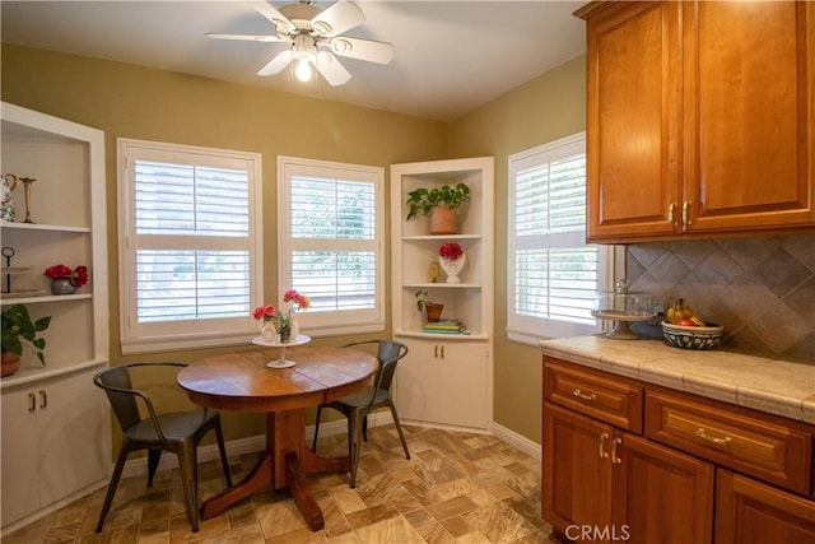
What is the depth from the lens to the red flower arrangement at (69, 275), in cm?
239.3
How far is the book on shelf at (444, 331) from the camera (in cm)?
339.8
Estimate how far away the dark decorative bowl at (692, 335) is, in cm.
175.5
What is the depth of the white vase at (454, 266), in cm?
342.0
